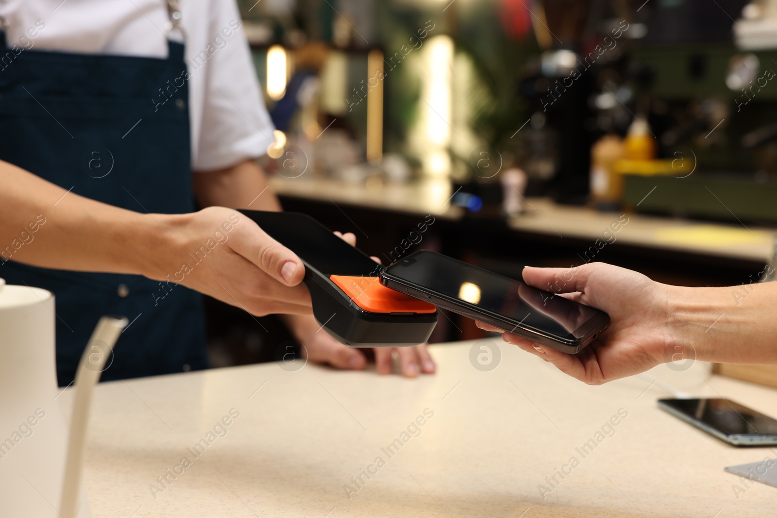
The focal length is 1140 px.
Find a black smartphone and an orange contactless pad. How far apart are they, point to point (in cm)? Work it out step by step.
Black smartphone: at (497, 300), depth ≈ 78.6 cm
Orange contactless pad: at (379, 296), depth ≈ 78.6 cm
Offset in the image plane ≈ 8.1 cm
Depth offset = 78.6 - 78.6 = 0.0 cm
Total distance = √(offset in the image plane² + depth offset²) = √(8.1² + 0.0²) = 8.1 cm
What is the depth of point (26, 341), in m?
0.632
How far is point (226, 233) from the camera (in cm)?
82.5
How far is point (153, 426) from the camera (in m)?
0.862
